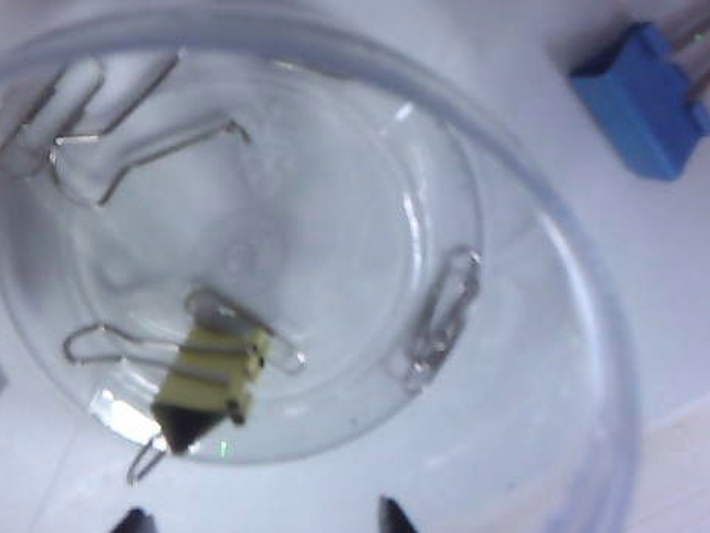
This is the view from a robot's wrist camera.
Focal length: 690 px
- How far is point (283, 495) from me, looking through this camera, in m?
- 0.164 m
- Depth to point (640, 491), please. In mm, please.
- 251 mm
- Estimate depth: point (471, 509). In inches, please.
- 6.8 in
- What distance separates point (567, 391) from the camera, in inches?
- 6.4 in
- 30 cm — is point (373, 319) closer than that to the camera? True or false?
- True
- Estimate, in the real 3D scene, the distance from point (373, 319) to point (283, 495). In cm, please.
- 5.0 cm
